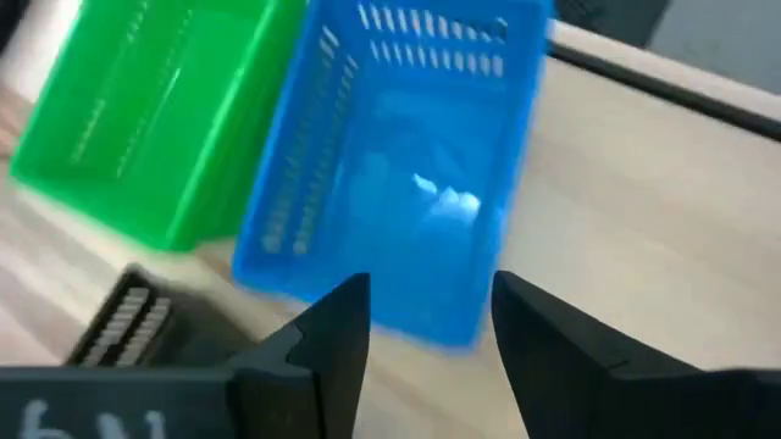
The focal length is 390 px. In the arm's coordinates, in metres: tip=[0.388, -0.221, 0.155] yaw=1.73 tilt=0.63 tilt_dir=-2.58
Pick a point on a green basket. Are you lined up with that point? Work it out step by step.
Green basket: pixel (144, 135)
Where the gripper would land if it went straight down: (468, 296)
Gap right in the picture ≈ -0.207 m
Gap up in the picture ≈ 0.104 m
Picture right, in the arm's axes = (cos(yaw), sin(yaw)) = (cos(1.73), sin(1.73)) = (-0.159, 0.987)
Picture up, in the arm's axes = (-sin(yaw), cos(yaw)) = (-0.987, -0.159)
Move = gap right × picture right + gap up × picture up = -0.207 × (-0.159, 0.987) + 0.104 × (-0.987, -0.159) = (-0.070, -0.221) m
Target = tip + move = (0.388, -0.221) + (-0.070, -0.221) = (0.318, -0.442) m
Distance to move = √((-0.070)² + (-0.221)²) = 0.232 m
Lined up (within 0.02 m)? 0.232 ≥ 0.02, so no
